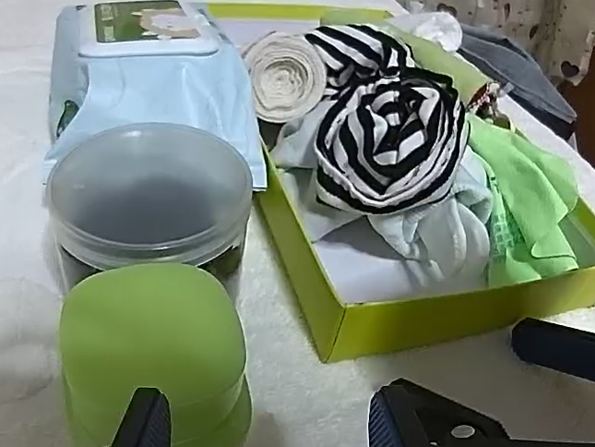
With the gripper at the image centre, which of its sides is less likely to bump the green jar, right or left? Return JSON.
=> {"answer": "right"}
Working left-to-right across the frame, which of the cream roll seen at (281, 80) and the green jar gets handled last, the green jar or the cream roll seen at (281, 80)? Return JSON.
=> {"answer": "the cream roll"}
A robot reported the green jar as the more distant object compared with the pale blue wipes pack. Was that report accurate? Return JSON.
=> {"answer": "no"}
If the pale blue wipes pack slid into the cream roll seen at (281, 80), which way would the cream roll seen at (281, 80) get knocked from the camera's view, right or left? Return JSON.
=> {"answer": "right"}
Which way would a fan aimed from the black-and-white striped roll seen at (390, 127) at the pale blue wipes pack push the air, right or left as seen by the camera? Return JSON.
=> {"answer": "left"}
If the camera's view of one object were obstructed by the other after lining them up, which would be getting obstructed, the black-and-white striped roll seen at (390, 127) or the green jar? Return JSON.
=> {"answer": "the black-and-white striped roll"}
